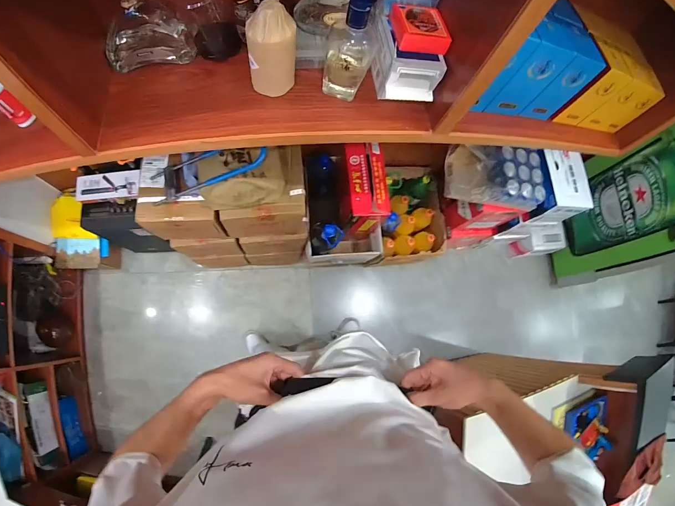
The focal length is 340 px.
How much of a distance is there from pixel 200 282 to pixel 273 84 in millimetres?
1198

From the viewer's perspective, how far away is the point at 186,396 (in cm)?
37.3

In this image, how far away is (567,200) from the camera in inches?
40.95

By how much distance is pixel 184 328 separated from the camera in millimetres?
1422

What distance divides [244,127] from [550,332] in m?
2.09

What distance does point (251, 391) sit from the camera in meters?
0.40

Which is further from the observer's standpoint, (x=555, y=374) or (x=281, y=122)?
(x=555, y=374)

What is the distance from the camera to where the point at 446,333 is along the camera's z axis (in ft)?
5.85

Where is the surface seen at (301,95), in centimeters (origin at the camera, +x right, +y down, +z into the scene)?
(-6.1, -28.3, 56.8)

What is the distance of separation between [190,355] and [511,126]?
150.3 cm

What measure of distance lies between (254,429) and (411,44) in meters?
0.56

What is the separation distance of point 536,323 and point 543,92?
1.69m

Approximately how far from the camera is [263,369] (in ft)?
1.40

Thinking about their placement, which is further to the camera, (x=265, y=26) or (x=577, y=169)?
(x=577, y=169)

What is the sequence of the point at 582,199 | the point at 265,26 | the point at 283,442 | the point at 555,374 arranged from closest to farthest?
the point at 283,442, the point at 265,26, the point at 555,374, the point at 582,199

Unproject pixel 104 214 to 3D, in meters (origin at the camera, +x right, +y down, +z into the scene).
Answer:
(-0.806, -0.123, 0.985)

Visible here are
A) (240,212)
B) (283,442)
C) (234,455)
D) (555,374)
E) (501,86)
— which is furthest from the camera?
(555,374)

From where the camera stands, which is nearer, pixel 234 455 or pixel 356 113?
pixel 234 455

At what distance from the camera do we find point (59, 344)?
1114 millimetres

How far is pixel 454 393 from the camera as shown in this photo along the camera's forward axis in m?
0.41

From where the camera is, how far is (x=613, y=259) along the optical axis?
1.27 m

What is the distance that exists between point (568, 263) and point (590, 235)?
7.82 inches

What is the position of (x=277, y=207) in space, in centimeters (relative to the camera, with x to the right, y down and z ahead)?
(-14.9, -11.2, 83.9)
